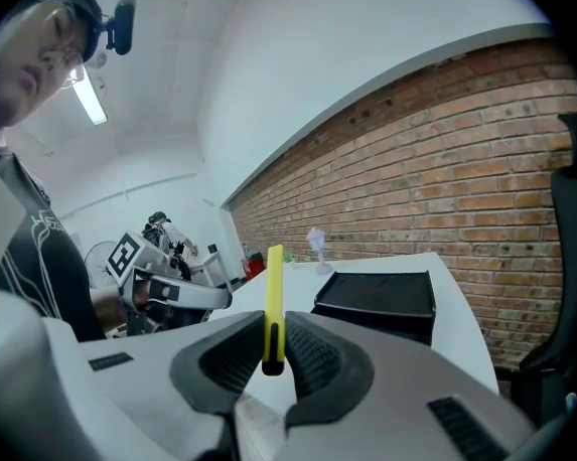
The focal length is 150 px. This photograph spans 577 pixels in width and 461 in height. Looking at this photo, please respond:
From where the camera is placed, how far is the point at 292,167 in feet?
3.358

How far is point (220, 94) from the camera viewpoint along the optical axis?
3.876 feet

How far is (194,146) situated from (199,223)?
1.349 metres

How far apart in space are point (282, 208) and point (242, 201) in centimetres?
83.1

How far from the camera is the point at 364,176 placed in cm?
67.7

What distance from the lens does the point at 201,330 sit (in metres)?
0.068

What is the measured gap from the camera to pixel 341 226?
872mm

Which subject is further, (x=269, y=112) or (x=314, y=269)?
(x=269, y=112)

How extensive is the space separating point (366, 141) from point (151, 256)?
2.743 feet

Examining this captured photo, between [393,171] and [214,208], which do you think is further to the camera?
[214,208]

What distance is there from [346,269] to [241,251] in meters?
2.206

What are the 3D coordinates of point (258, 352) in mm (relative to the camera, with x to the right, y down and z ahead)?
(-21, 90, 92)

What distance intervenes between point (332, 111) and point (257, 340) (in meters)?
0.827

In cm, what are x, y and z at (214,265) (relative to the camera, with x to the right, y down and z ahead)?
(-118.6, 56.6, 226.6)

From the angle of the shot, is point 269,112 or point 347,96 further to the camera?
point 269,112

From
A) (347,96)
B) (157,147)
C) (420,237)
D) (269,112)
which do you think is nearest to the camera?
(347,96)

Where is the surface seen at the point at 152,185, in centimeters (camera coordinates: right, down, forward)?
(-201.7, -67.9, 173.4)

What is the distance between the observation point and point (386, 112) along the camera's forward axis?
48.9 cm

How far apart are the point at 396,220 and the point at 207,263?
1.738 m

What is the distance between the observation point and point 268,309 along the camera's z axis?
107mm

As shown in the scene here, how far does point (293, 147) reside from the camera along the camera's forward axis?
947 millimetres

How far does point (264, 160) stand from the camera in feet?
3.354

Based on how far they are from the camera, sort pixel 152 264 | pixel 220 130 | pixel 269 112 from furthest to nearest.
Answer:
pixel 220 130 > pixel 269 112 > pixel 152 264
